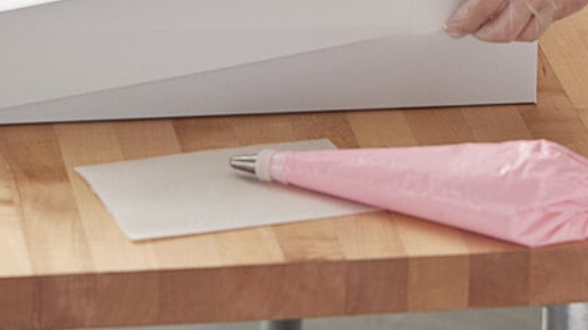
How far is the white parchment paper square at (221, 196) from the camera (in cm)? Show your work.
Edge pixels: (81, 178), (334, 146)
Real span: about 19.2 cm
Span in the image = sqrt((334 - 81)^2 + (178 - 146)^2) = 255 px
Focal length: about 3080 px
Depth = focal length * real span / span in the image = 3080 * 19.2 / 255 = 231.9 cm
